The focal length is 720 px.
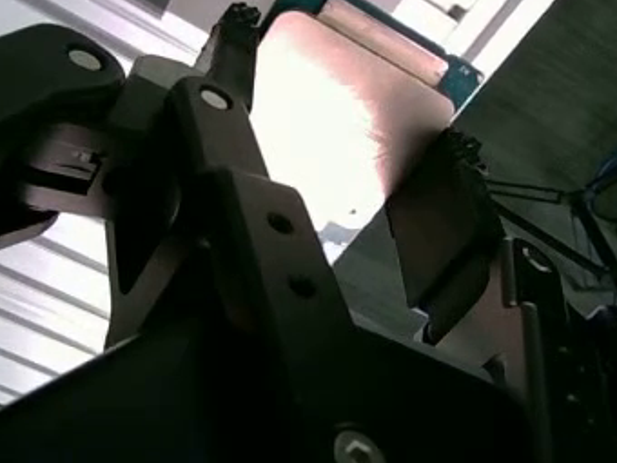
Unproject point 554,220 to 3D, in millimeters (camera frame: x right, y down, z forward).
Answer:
(471, -23, 1400)

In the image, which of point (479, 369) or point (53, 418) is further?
point (479, 369)

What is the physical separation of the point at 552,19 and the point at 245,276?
51.03 inches

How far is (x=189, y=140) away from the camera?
95 millimetres

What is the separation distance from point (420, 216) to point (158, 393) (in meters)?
0.086

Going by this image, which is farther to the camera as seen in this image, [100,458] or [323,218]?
[323,218]

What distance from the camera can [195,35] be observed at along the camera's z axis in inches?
15.82

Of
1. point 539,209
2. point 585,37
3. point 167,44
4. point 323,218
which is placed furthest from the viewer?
point 539,209

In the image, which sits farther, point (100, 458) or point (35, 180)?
point (35, 180)

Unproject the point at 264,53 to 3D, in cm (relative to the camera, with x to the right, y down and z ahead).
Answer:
(-0.9, -3.4, 13.5)

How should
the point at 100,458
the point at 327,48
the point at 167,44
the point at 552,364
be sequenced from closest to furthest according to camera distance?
the point at 100,458, the point at 552,364, the point at 327,48, the point at 167,44

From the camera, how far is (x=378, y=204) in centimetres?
15.8

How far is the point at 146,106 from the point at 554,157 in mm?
1413

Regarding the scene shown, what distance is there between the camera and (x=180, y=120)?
0.324 feet

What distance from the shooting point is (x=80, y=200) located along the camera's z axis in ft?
0.344

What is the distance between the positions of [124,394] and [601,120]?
143.6 centimetres

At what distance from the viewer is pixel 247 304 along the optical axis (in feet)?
0.249

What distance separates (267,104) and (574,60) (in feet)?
4.194

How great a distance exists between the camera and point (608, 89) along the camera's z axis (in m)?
1.325

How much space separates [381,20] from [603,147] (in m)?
1.390

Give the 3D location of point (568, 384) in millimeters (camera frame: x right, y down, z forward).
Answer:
(31, 18, 89)

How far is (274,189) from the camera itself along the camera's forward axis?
91 millimetres

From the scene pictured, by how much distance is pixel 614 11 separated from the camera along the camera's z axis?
122.7cm
